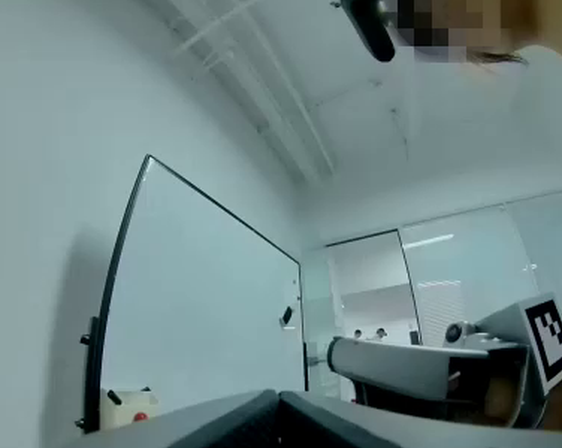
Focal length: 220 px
> Tell me how far into the scene the spot at pixel (132, 317) sits, measured from the camera. (Unit: meters)
Approx. 0.49m.
> What is the distance between the camera and the spot at pixel (414, 245)? (Unit: meters)
Approx. 2.23m.
> Please tell me the depth of the spot at pixel (292, 97) as seen from the camera. (Unit: meters)
Approx. 2.21m.
> Estimate, in the real 3D scene, the distance from the spot at pixel (292, 97) to the spot at pixel (103, 274). (Unit: meters)
Approx. 2.21m.
> What is the distance between the camera and the spot at pixel (304, 138)? (Unit: meters)
Approx. 2.70m.
> From where this photo was taken, how far away is the spot at pixel (314, 263)? (Unit: meters)
Approx. 2.62m.
> Let me check the distance from the spot at pixel (414, 245) to the spot at pixel (399, 129). (Unit: meters)
Approx. 1.44m.
> How far away from the viewer does the spot at pixel (103, 274) sit? (Unit: meters)
Approx. 0.70m.
